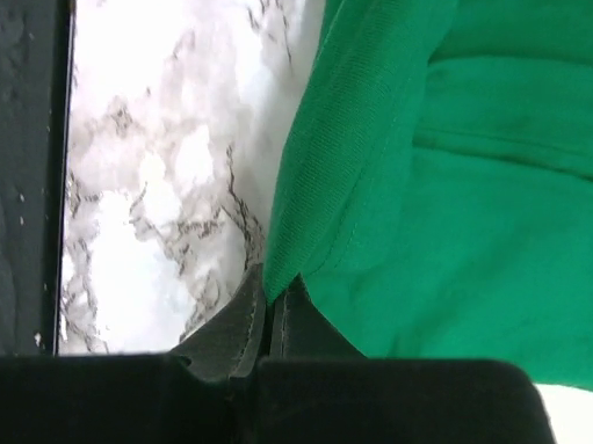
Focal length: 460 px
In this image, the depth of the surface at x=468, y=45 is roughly 18 cm.
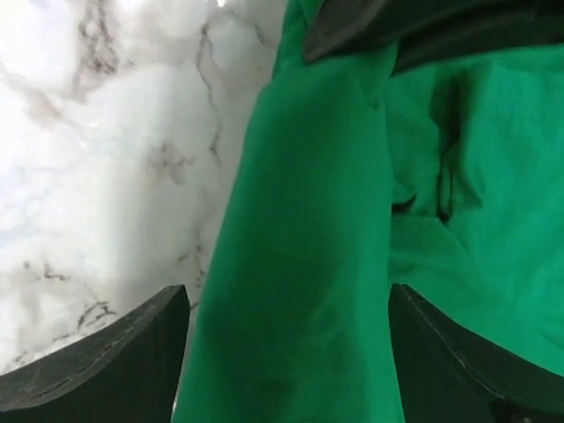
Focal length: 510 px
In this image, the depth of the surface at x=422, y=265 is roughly 21 cm.
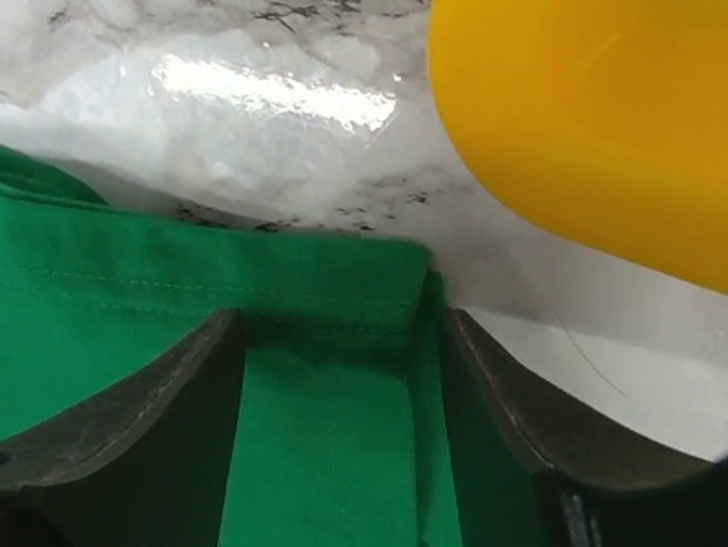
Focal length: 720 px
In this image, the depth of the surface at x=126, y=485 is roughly 8 cm.
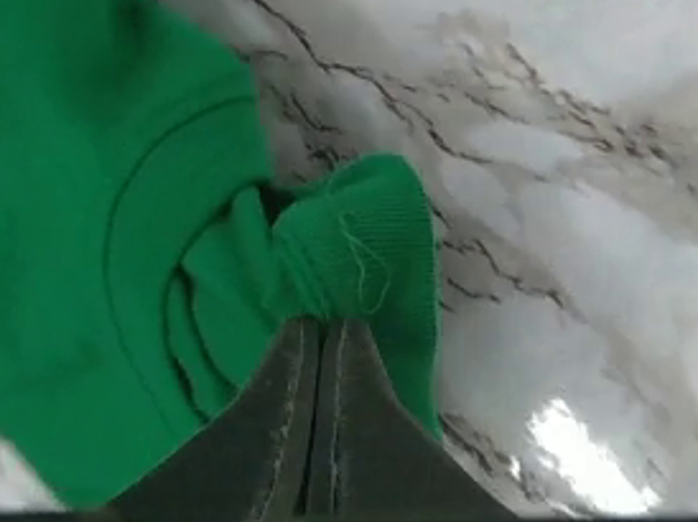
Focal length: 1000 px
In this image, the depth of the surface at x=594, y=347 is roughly 26 cm.
